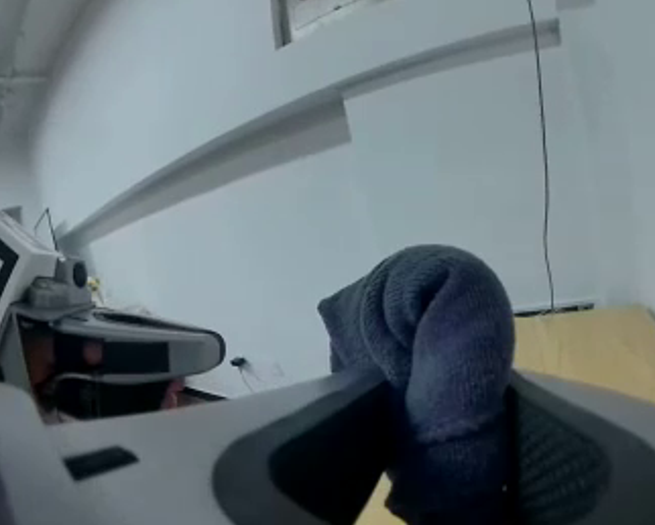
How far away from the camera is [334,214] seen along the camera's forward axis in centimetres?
116.9

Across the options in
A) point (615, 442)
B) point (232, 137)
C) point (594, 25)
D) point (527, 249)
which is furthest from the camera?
point (232, 137)

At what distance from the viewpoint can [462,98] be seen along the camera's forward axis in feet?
2.27

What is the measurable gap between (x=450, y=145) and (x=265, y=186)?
830 mm

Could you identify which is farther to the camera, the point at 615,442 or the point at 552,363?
the point at 552,363

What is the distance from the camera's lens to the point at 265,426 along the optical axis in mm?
77

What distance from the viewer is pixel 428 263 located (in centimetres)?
9.5

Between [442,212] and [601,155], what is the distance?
18.25 inches

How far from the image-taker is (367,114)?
869mm

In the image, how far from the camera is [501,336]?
8.3 centimetres

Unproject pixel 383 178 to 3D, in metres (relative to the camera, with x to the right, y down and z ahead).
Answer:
(0.162, -0.256, 0.906)

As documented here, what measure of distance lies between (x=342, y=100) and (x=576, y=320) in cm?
98.9

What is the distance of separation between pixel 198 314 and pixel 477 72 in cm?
196.4

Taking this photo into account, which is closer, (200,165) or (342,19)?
(342,19)

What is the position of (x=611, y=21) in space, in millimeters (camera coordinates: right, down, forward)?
(558, -515, 334)

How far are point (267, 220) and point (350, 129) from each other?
0.61m

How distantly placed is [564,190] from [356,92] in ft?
2.23

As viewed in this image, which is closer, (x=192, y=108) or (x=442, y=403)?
(x=442, y=403)

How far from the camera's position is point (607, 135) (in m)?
0.47

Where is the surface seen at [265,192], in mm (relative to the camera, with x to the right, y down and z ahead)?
(-271, -291, 1343)

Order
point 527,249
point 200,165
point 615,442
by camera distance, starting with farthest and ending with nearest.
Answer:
point 200,165 → point 527,249 → point 615,442

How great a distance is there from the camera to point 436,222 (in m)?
0.86

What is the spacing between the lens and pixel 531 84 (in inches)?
22.56
